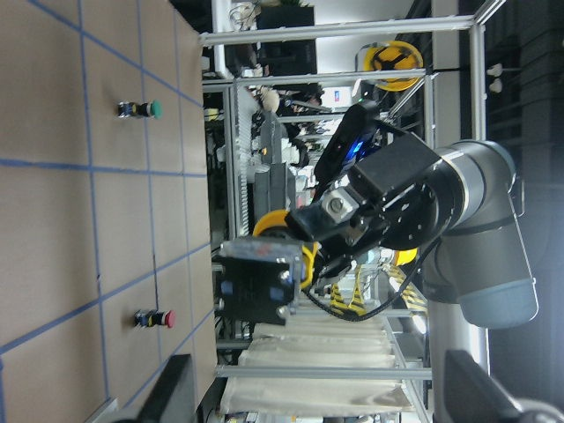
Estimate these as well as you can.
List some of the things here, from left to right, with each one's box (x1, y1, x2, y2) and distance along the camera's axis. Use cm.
green push button: [150, 100, 162, 119]; 84.1 cm
metal shelf rack: [200, 0, 506, 422]; 132.8 cm

